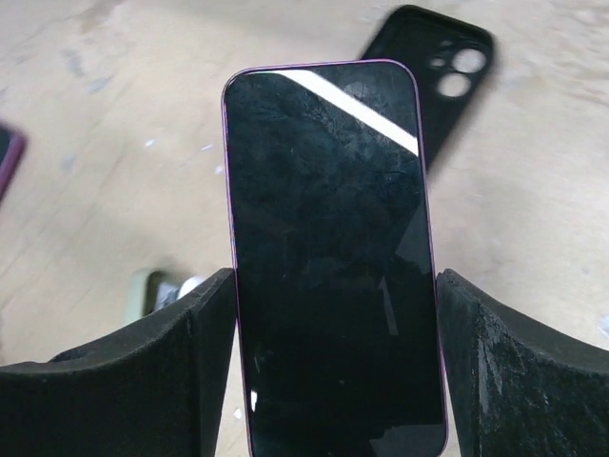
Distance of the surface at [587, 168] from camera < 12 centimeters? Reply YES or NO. NO
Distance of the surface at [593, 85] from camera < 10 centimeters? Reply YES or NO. NO
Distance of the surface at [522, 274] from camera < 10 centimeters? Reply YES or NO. NO
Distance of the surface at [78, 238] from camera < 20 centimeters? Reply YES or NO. NO
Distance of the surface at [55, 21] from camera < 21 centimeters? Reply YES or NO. NO
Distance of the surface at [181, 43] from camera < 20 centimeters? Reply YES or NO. NO
